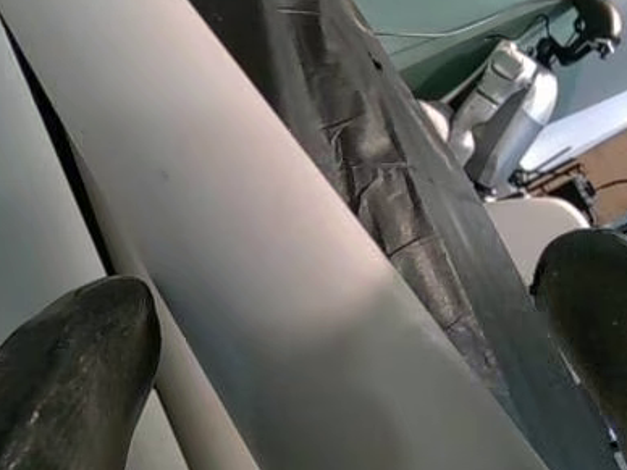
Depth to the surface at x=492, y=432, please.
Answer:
Maybe 9.1 cm.
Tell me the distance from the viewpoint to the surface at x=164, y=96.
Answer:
The depth is 11.0 cm.
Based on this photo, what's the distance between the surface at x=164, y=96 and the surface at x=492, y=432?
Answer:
About 7.3 cm.
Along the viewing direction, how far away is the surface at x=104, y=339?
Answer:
Looks like 8.1 cm.
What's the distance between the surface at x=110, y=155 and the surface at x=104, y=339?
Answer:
The distance is about 4.1 cm.
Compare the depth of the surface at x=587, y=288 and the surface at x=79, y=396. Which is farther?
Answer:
The more distant is the surface at x=587, y=288.
